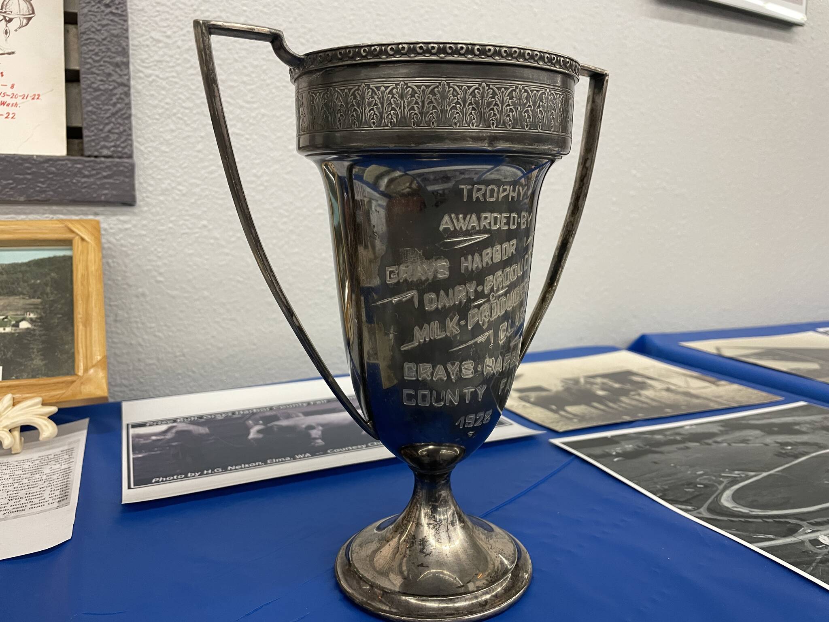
the trophy rim @ [434, 56] camera range = 38 cm
length (the trophy handle @ [236, 182]) = 20 cm
nearest pick (the trophy handle @ [236, 182], the black and white photograph @ [245, 439]) = the trophy handle
length estimate for the trophy rim @ [434, 56] = 12 cm
approx. length of the black and white photograph @ [245, 439] = 28 cm
